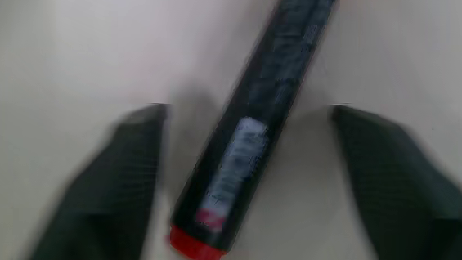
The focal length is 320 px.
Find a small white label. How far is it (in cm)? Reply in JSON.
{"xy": [248, 141], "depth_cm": 8.8}
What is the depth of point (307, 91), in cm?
10.7
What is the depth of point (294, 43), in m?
0.096
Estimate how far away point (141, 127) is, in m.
0.085
